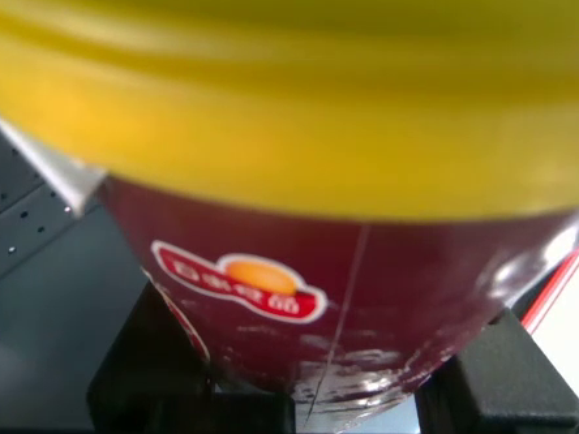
Is pixel (x=21, y=398) less than 20 inches away from where the picture was taken?
A. No
B. Yes
-> B
Which is nearer to the camera, would you say: pixel (x=64, y=248) or pixel (x=0, y=394)?
A. pixel (x=64, y=248)
B. pixel (x=0, y=394)
-> B
How far does pixel (x=114, y=263) lie from the point of view of this shot?
A. 6.3 inches
B. 12.8 inches
-> B
Determine whether pixel (x=29, y=283) is positioned at a distance of less than 20 inches from the camera.
A. No
B. Yes
-> B
